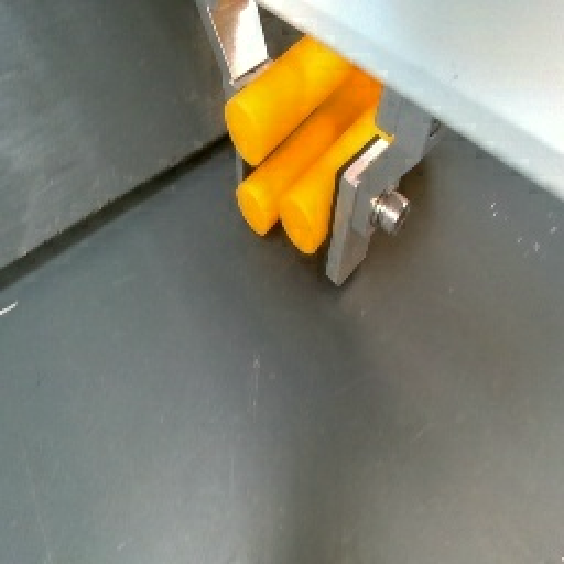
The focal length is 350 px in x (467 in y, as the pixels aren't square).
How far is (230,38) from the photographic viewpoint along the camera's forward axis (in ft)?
0.401

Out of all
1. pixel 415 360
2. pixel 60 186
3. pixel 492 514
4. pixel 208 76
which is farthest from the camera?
pixel 208 76

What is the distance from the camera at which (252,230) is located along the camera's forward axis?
0.521ft

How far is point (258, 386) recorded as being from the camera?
0.124 metres

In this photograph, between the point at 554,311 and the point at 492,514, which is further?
the point at 554,311

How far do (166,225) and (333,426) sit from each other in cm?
10.2

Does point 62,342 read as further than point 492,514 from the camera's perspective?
Yes

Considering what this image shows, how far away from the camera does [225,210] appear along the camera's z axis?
0.165 m

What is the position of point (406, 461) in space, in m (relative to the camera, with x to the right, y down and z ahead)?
(0.042, 0.043, 0.110)

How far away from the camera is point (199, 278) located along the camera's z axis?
14.7 centimetres

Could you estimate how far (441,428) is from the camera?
11.5 centimetres

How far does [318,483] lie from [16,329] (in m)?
0.127

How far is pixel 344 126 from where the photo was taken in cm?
14.0

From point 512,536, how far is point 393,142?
0.094m

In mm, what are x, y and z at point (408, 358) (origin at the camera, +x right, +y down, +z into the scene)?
(49, 20, 127)

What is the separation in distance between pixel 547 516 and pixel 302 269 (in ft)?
0.329

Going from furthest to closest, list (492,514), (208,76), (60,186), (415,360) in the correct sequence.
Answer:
(208,76), (60,186), (415,360), (492,514)

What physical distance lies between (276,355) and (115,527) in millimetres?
66

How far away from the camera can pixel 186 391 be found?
12.4 centimetres

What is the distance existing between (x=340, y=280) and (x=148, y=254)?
85 mm

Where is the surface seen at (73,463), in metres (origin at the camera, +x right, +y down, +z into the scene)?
(-0.067, 0.045, 0.114)

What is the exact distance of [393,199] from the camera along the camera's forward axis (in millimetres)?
109
